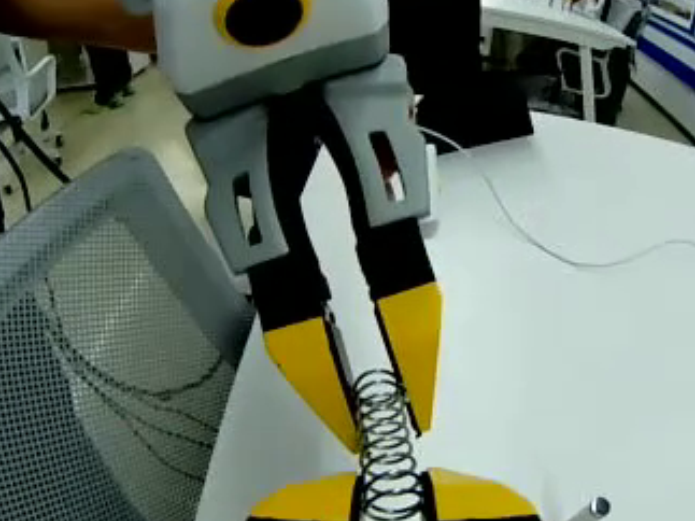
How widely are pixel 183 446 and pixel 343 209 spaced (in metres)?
0.286

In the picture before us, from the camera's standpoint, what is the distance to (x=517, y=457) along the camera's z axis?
0.268 meters

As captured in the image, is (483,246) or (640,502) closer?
(640,502)

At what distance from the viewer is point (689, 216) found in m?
0.500

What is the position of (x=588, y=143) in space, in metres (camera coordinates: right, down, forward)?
(0.390, -0.194, 0.649)

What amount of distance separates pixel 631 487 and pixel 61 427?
0.375 metres

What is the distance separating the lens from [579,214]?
1.599ft

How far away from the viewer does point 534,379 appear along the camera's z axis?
0.316 metres

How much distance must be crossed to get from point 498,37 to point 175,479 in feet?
11.561

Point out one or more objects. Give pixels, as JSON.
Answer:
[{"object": "spring", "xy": [384, 442]}]

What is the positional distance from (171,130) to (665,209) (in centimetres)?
258.3

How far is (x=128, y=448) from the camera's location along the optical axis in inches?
10.35

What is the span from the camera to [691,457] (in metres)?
0.247

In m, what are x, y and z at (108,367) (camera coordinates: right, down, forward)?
(-0.158, 0.069, 0.263)

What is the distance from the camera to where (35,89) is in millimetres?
1774

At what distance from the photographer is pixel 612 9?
6.597ft

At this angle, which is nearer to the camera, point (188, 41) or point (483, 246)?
point (188, 41)

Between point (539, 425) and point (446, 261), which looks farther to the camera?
point (446, 261)
